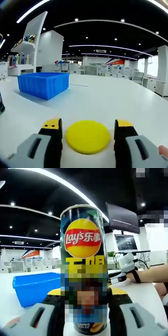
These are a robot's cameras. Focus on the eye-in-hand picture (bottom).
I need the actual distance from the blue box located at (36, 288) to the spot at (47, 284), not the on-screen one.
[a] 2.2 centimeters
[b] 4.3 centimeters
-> b
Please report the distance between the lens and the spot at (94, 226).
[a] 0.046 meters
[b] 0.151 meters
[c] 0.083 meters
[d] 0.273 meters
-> c
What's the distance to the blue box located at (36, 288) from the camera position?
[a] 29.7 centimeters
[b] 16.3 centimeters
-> b
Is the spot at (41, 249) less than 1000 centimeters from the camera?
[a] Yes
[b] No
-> a
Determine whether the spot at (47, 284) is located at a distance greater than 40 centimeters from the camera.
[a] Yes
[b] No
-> b
